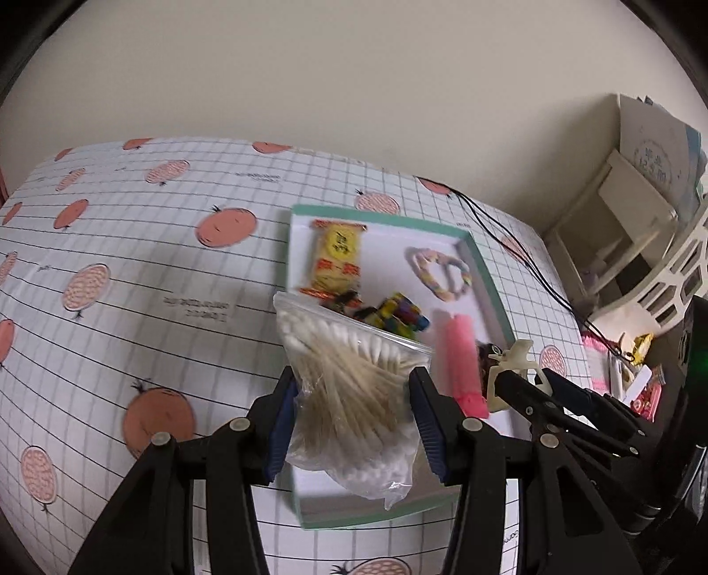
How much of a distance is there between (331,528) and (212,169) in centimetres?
43.5

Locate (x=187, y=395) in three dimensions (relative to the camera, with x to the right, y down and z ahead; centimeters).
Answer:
(-13.0, 7.2, 17.7)

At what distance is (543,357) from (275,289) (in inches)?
13.55

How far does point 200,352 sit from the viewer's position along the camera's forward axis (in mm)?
198

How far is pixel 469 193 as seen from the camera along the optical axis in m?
0.496

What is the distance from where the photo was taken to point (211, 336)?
20.8cm

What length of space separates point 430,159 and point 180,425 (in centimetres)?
53.9

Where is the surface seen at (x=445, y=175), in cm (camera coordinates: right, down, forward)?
(18.2, -25.3, 46.9)

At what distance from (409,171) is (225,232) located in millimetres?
363

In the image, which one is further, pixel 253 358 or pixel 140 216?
pixel 140 216

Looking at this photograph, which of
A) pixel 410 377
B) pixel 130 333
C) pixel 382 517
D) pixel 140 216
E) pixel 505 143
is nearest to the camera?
pixel 410 377

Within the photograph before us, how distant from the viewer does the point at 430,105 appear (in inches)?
14.20

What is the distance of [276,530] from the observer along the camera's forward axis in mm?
141

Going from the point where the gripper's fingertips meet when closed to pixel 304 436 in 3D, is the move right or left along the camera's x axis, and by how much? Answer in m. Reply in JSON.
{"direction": "left", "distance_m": 0.019}

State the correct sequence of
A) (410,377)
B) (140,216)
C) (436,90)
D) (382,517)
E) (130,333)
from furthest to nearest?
(436,90) > (140,216) > (130,333) > (382,517) > (410,377)

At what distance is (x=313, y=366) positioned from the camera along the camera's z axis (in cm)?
10.3

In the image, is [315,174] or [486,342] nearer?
[486,342]

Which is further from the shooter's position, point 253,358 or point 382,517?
point 253,358

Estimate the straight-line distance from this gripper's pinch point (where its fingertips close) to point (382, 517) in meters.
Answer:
0.114

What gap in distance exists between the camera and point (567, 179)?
419mm

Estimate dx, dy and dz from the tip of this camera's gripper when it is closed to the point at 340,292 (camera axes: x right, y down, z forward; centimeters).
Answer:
(-1.0, -4.5, 11.0)

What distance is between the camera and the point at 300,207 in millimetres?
274

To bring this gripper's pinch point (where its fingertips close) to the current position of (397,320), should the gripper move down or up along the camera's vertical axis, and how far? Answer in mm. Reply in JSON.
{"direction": "up", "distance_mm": 21}

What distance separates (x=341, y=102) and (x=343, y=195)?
19.0 cm

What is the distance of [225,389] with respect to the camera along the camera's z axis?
190 millimetres

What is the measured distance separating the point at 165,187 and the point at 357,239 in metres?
0.281

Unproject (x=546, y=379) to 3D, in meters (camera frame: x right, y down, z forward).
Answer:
(0.150, 0.058, 0.166)
